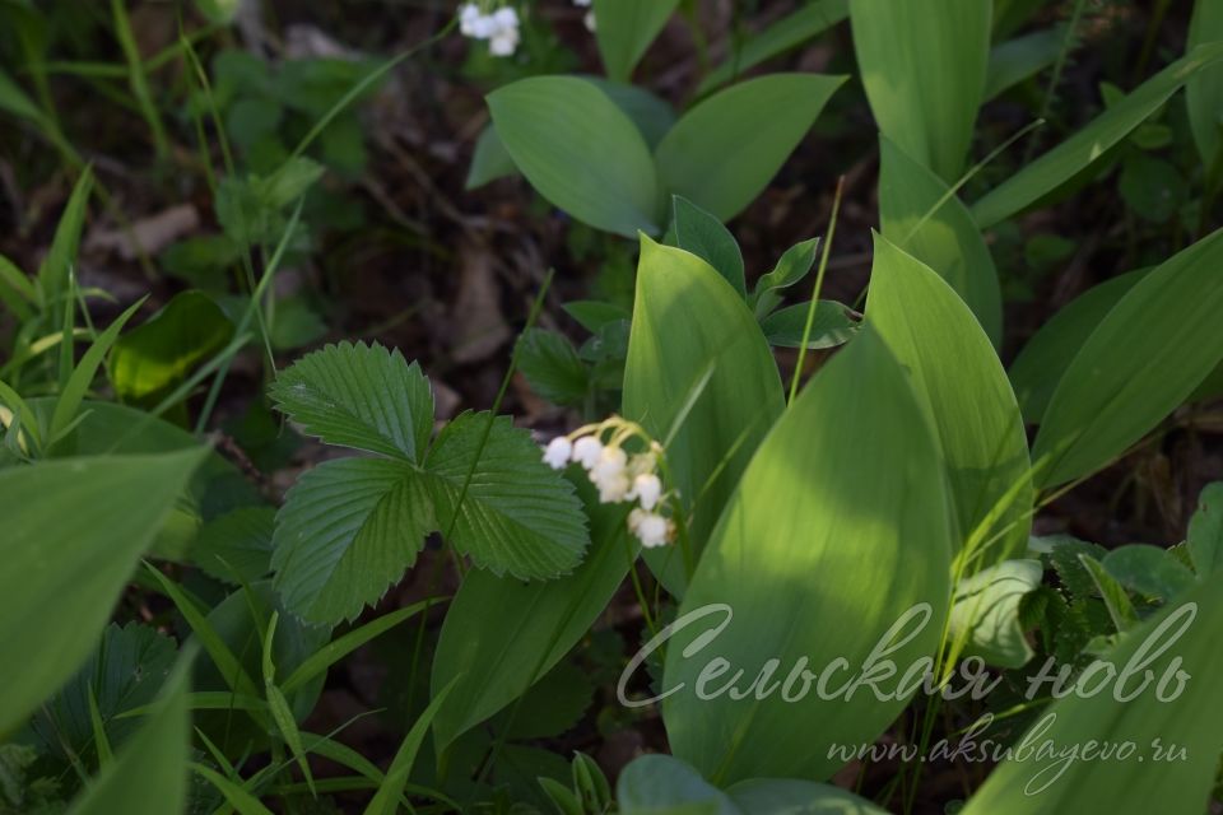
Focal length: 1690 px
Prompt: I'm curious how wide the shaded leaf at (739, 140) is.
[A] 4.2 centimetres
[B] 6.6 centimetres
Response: [A]

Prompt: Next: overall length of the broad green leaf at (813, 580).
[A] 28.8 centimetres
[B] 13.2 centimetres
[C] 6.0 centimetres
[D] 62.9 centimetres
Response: [B]

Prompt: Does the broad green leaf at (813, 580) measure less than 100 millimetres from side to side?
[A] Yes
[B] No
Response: [A]

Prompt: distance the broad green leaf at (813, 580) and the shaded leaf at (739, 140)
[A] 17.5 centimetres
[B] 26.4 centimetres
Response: [B]

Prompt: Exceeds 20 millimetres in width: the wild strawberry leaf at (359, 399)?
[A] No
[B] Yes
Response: [B]

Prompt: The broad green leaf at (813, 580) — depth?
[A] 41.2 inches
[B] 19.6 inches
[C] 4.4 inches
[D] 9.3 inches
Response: [B]

